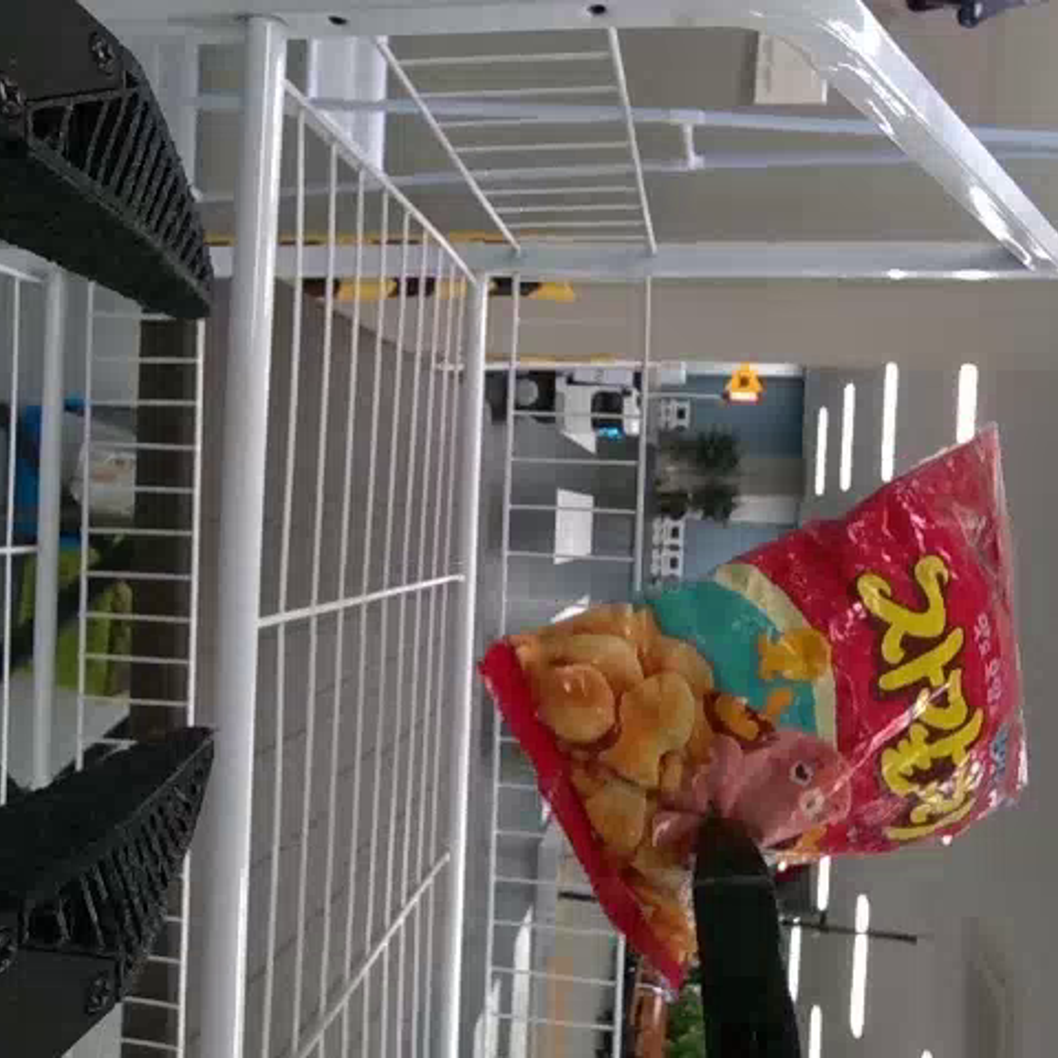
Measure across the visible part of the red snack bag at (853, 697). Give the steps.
Physical size ≈ 19.8 cm
Edges: (563, 824), (1012, 628)
Apparent size = √((1012 − 563)² + (824 − 628)²) = 490 px
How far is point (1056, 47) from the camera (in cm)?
136.2
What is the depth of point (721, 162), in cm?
134.1
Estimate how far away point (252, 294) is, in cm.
24.5
